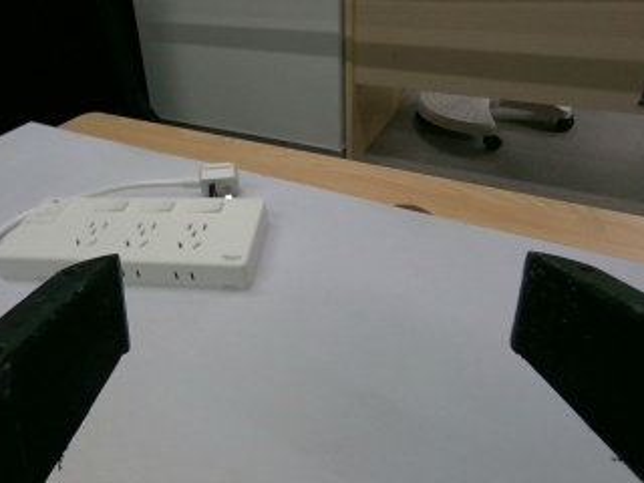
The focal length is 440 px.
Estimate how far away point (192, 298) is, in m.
0.325
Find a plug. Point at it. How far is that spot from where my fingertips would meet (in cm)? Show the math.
Where the fingertips would meet: pixel (315, 266), depth ~ 11.2 cm
Plug: pixel (218, 174), depth ~ 40.2 cm
Forward = object depth - fingertip depth = 40.2 - 11.2 = 29.0 cm
Right of the fingertips ~ -6.6 cm
Down from the fingertips ~ -6.8 cm
Distance = sqrt(forward**2 + right**2 + down**2) = sqrt(29.0**2 + (-6.6)**2 + (-6.8)**2) = 30.5 cm
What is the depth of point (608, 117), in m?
1.821
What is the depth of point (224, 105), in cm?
178.9
